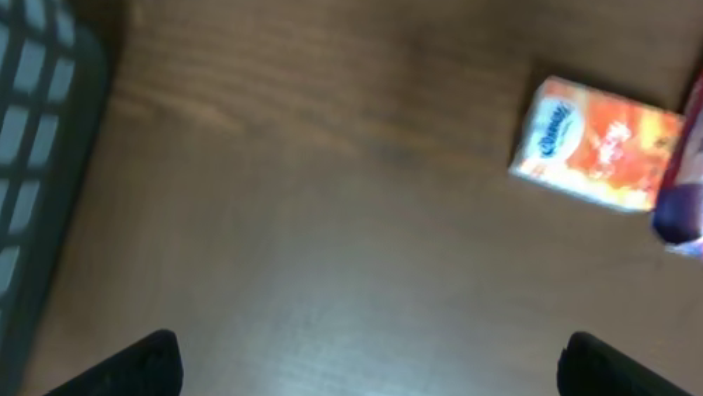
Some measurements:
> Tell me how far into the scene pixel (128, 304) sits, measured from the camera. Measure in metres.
Around 0.295 m.
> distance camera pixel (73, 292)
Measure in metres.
Around 0.300 m.
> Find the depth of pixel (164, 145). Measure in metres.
Around 0.296 m.
